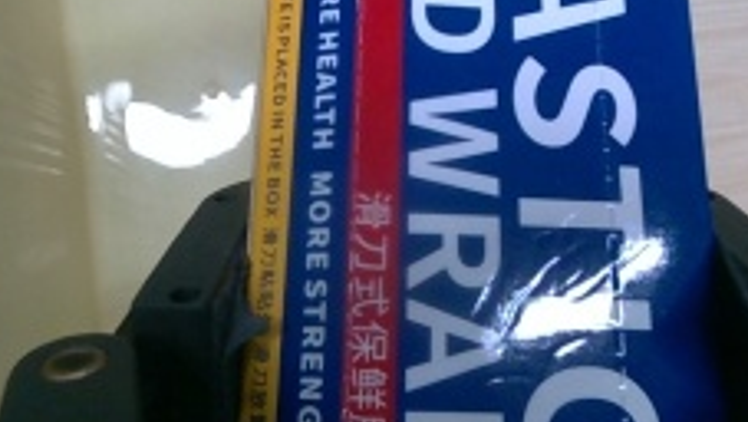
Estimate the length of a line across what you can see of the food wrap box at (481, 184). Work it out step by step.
True size ≈ 5.6 cm
Opposite edges: (255, 184), (703, 184)
Apparent size = 703 − 255 = 448 px
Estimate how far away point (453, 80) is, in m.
0.091
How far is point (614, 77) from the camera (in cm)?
9.2
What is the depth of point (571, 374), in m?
0.081
